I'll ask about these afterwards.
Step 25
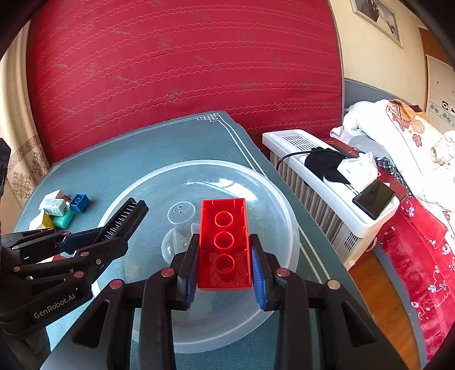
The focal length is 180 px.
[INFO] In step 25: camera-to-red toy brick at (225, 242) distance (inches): 4.4
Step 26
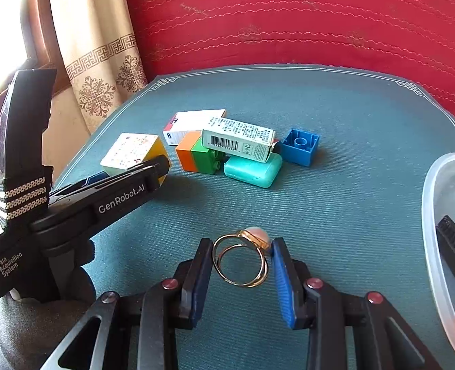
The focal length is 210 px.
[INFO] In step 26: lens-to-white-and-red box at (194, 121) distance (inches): 9.9
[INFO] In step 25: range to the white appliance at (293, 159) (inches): 19.6
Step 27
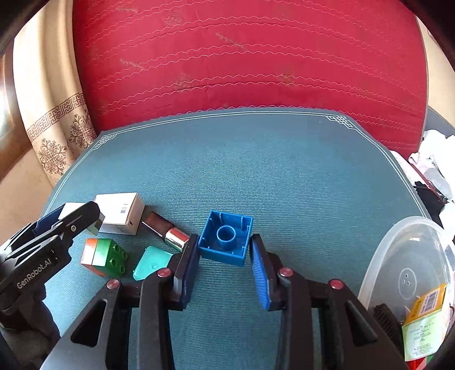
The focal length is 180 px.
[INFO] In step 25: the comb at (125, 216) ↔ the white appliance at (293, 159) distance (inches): 18.9
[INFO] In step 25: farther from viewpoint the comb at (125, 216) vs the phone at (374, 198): phone
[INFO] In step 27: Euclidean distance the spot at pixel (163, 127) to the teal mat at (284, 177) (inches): 12.2
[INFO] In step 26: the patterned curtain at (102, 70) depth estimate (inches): 17.7
